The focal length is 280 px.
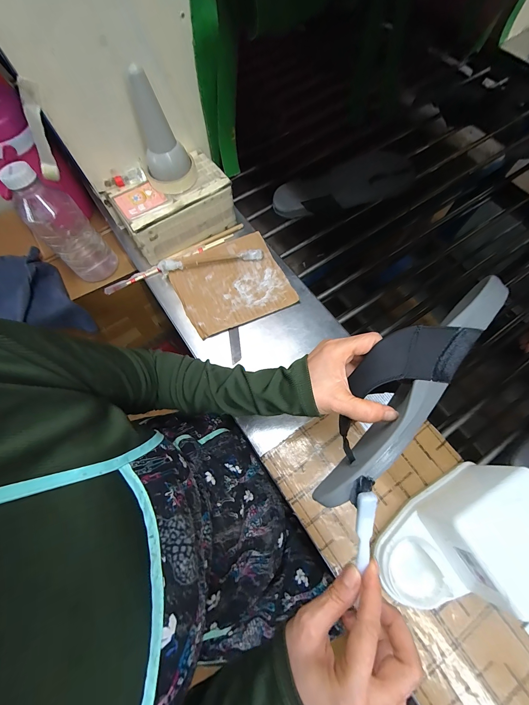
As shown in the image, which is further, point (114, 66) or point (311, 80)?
point (311, 80)

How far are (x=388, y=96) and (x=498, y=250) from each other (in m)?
0.578

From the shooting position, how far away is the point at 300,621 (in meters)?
0.214

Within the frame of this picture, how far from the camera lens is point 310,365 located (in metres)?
0.273

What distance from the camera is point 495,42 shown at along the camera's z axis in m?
0.796

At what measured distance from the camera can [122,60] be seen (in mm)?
399

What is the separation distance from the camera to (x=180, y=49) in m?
0.427

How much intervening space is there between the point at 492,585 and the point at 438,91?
1.143 meters

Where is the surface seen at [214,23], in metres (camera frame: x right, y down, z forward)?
(-0.072, -0.477, 0.403)

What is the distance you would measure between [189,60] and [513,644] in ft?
3.019

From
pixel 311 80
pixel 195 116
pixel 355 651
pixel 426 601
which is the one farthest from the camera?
pixel 311 80

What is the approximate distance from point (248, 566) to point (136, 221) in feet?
1.833

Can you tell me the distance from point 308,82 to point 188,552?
34.09 inches

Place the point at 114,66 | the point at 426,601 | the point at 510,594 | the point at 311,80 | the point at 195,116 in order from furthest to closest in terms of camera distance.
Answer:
the point at 311,80 → the point at 195,116 → the point at 114,66 → the point at 426,601 → the point at 510,594

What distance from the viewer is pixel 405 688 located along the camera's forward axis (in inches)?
7.31

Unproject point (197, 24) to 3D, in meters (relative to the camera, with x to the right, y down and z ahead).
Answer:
(-0.097, -0.475, 0.403)

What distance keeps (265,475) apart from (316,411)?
0.235 m

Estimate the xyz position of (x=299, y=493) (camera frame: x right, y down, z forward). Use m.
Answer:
(0.048, 0.193, 0.383)

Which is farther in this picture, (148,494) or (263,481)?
(263,481)

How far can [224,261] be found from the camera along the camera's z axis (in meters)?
0.521

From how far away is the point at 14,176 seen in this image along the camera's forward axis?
42.5cm

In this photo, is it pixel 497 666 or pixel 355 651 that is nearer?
pixel 355 651

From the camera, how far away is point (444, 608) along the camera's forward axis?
13.22 inches
